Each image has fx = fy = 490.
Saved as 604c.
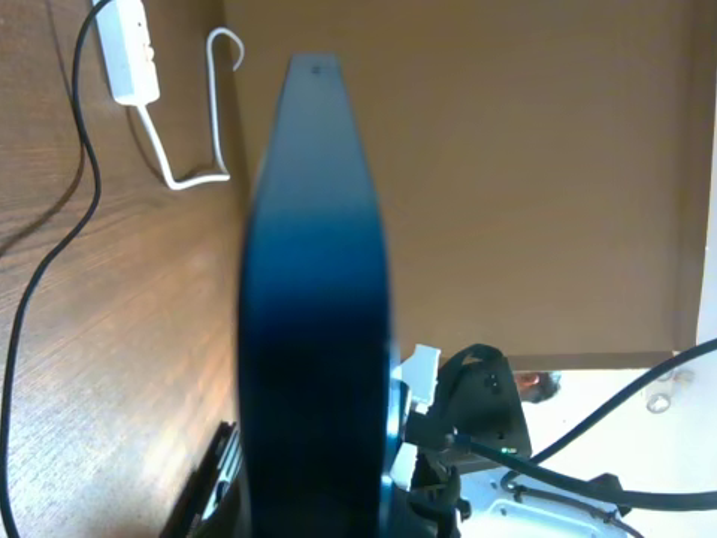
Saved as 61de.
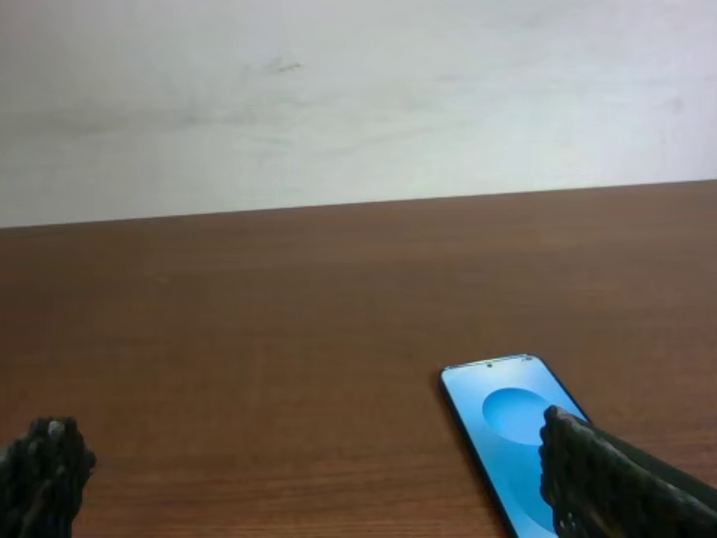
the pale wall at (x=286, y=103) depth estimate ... 0.57m.
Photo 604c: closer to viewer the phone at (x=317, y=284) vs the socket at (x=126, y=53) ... The phone.
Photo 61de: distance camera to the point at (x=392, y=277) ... 0.48m.
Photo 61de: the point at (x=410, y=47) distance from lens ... 0.55m.
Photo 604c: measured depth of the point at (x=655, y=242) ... 0.90m.
